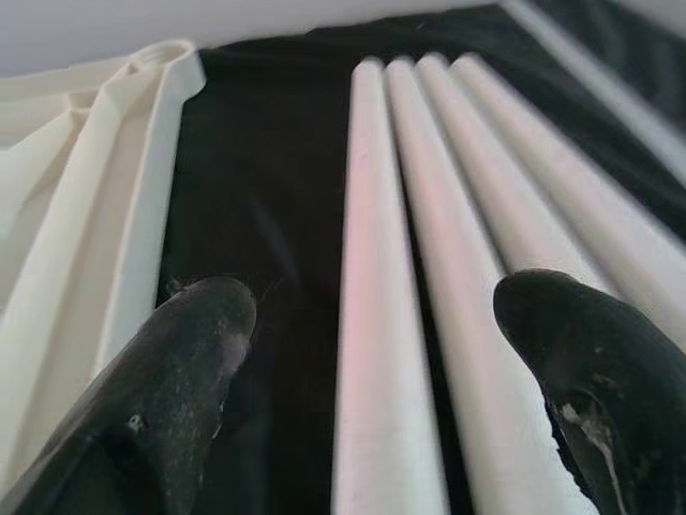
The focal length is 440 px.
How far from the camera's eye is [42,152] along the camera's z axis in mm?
291

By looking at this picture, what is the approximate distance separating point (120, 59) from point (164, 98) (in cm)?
11.9

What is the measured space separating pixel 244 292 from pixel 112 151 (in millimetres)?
245

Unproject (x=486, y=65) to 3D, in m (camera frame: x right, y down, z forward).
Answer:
(0.129, -0.168, 0.390)

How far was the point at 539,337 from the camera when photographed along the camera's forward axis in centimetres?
8.2

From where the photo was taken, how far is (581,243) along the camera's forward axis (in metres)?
0.196

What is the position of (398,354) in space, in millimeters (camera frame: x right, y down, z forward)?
(20, 38, 162)

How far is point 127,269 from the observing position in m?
0.198

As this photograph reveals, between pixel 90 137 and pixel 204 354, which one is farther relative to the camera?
pixel 90 137

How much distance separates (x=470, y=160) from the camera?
0.252 m

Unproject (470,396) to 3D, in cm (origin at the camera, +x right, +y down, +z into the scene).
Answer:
(4.3, 4.9, 14.7)

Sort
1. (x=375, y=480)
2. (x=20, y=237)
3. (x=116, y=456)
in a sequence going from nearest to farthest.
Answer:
(x=116, y=456) → (x=375, y=480) → (x=20, y=237)

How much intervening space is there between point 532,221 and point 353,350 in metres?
0.111

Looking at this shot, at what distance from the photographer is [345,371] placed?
0.516 ft

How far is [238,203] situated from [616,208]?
20.3 cm

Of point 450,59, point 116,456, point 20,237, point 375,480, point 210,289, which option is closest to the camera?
point 116,456

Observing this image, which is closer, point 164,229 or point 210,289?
point 210,289

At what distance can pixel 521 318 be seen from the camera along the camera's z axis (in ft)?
0.293

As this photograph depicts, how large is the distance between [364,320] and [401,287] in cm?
2.4

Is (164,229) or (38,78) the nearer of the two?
(164,229)

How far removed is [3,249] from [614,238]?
0.980 ft

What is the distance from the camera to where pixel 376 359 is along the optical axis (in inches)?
6.31

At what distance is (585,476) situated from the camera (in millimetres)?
71
